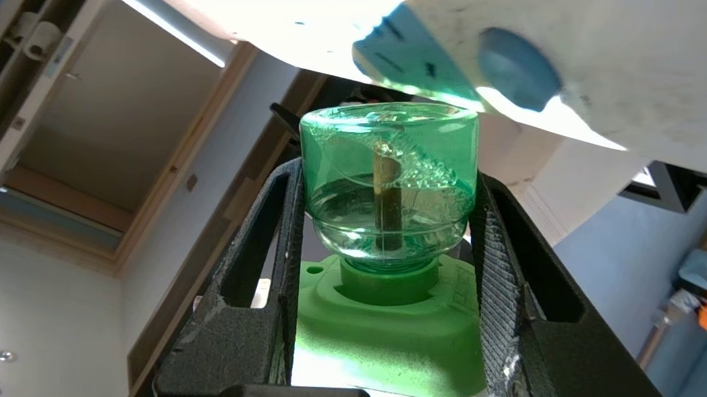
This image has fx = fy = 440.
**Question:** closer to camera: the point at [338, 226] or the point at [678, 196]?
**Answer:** The point at [338, 226].

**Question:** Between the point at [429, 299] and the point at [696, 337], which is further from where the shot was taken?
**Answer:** I think the point at [696, 337].

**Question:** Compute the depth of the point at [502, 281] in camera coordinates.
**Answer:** 9.6 centimetres, roughly.

